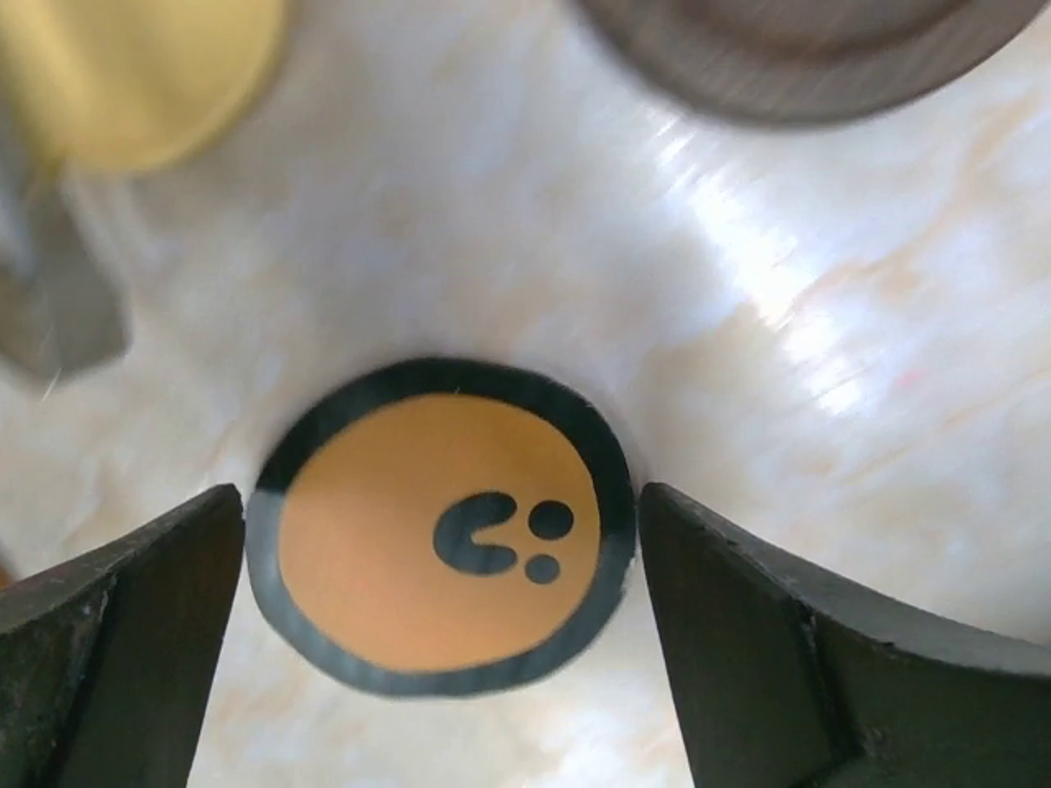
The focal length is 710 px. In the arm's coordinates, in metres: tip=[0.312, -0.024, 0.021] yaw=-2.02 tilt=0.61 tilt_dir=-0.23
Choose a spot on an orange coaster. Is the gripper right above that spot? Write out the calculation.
Orange coaster: pixel (442, 504)
Where the gripper would land: (445, 486)
Error right in the picture ≈ 0.000 m
Error up in the picture ≈ -0.004 m
Picture right, in the arm's axes = (cos(yaw), sin(yaw)) = (cos(-2.02), sin(-2.02)) = (-0.434, -0.901)
Picture up, in the arm's axes = (-sin(yaw), cos(yaw)) = (0.901, -0.434)
Move = error right × picture right + error up × picture up = 0.000 × (-0.434, -0.901) + (-0.004) × (0.901, -0.434) = (-0.004, 0.002) m
New position = tip + move = (0.312, -0.024) + (-0.004, 0.002) = (0.308, -0.022) m
Length of the move = √((-0.004)² + 0.002²) = 0.004 m
Lined up (within 0.02 m)? 0.004 < 0.02, so yes
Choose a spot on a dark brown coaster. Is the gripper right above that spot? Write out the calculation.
Dark brown coaster: pixel (771, 61)
Where the gripper would land: (445, 486)
Error right in the picture ≈ 0.056 m
Error up in the picture ≈ 0.084 m
Picture right, in the arm's axes = (cos(yaw), sin(yaw)) = (cos(-2.02), sin(-2.02)) = (-0.434, -0.901)
Picture up, in the arm's axes = (-sin(yaw), cos(yaw)) = (0.901, -0.434)
Move = error right × picture right + error up × picture up = 0.056 × (-0.434, -0.901) + 0.084 × (0.901, -0.434) = (0.051, -0.087) m
New position = tip + move = (0.312, -0.024) + (0.051, -0.087) = (0.363, -0.111) m
Length of the move = √(0.051² + (-0.087)²) = 0.101 m
Lined up (within 0.02 m)? 0.101 ≥ 0.02, so no
